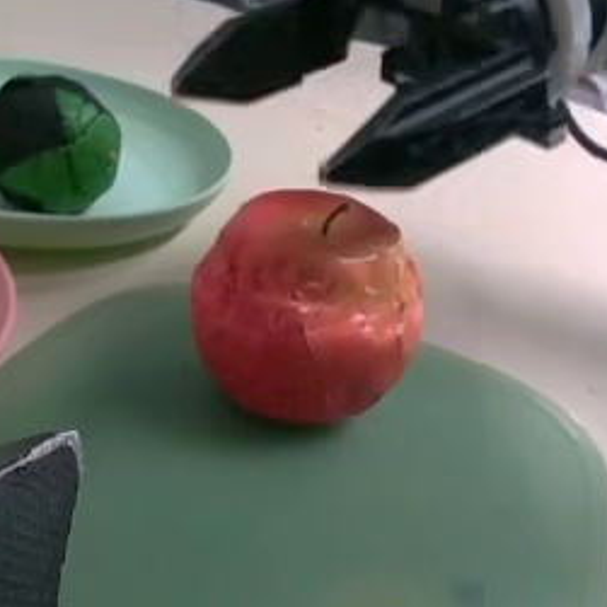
How wide is the apple, for grasping purposes?
(A) 0.073 m (B) 0.043 m (C) 0.025 m
=> A
How far from the camera would you say the apple is?
(A) 0.188 m (B) 0.285 m
=> B
